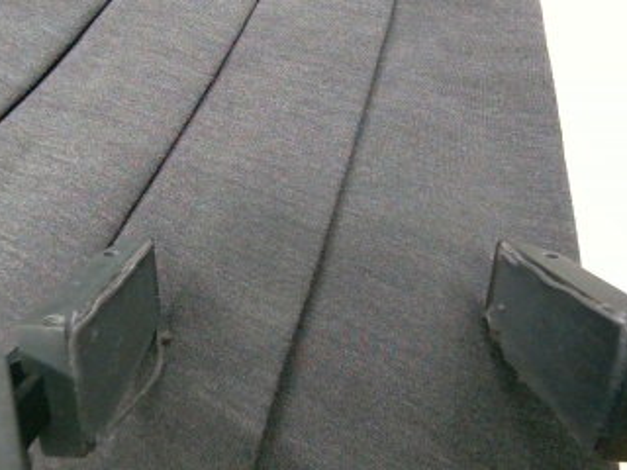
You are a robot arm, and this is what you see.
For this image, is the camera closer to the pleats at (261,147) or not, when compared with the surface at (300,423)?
No

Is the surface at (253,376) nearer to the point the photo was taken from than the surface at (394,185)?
Yes

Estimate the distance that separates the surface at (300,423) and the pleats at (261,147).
0.075 m

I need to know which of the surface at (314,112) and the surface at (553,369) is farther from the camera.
The surface at (314,112)

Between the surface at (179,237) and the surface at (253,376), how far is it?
0.037 m

